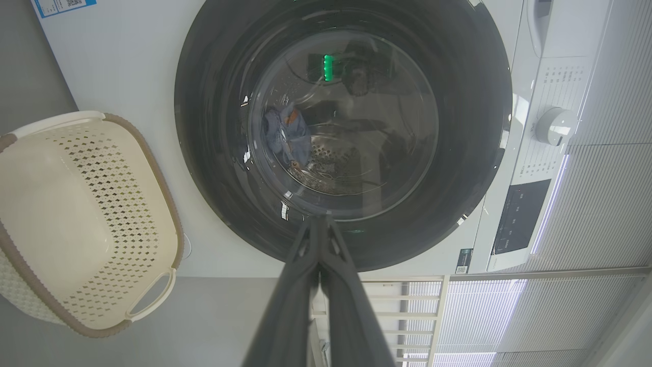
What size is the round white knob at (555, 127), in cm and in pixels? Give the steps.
Actual span ≈ 5.5 cm
Endpoints: (550, 144), (562, 108)
Apparent span = √((562 - 550)² + (144 - 108)²) = 38 px
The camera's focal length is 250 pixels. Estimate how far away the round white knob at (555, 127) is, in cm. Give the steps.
Depth = focal length · actual span / apparent span = 250 · 5.5 / 38 = 36.2 cm
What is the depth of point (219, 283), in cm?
87.8
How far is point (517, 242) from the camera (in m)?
0.49
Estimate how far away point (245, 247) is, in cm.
51.8
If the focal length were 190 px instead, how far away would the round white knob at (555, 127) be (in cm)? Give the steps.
Depth = focal length · actual span / apparent span = 190 · 5.5 / 38 = 27.5 cm
